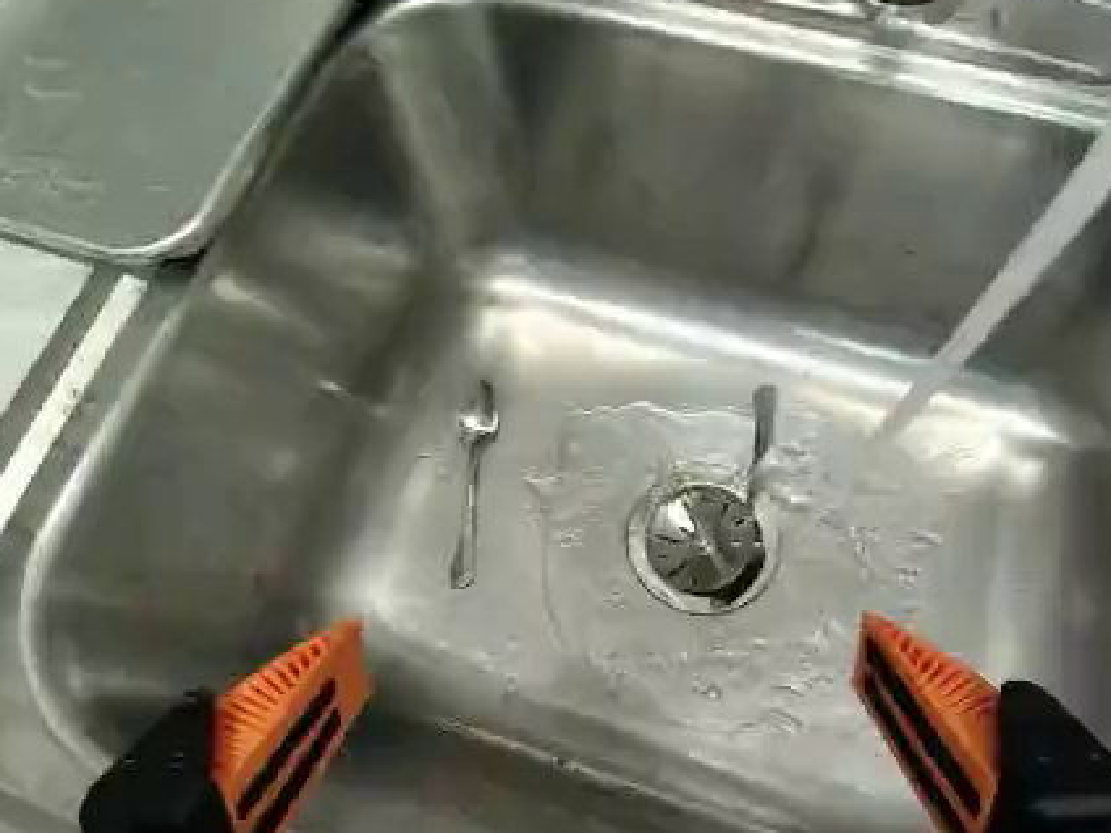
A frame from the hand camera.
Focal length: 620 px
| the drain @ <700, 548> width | 10.7 cm |
